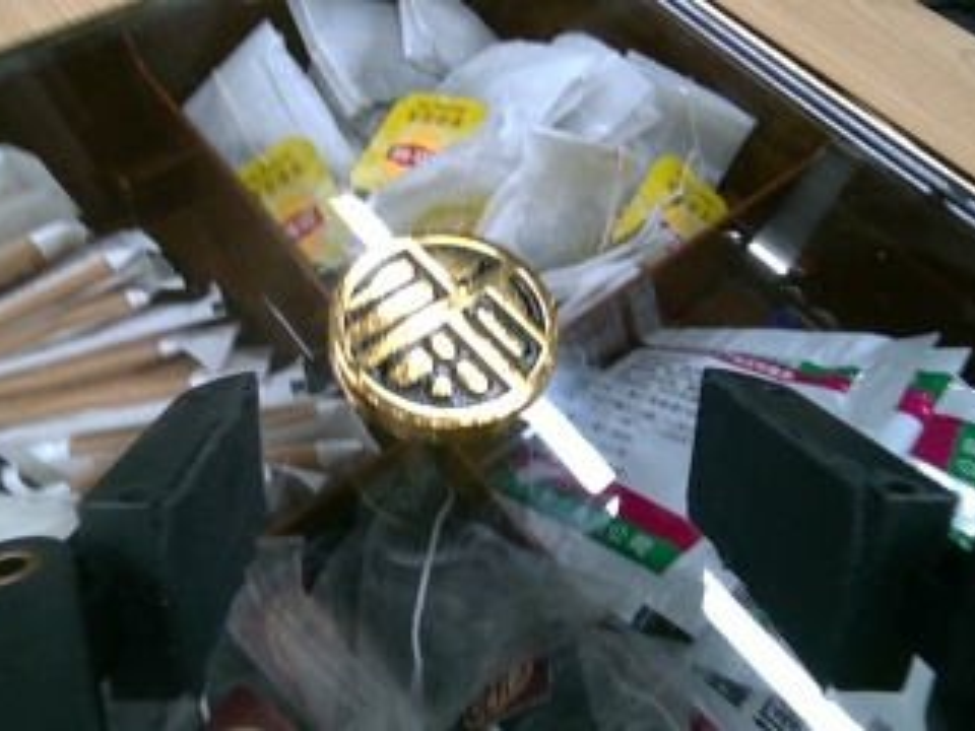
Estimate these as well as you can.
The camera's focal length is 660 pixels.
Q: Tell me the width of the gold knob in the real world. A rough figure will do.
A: 3 cm.
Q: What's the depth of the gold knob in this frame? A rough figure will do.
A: 9 cm.
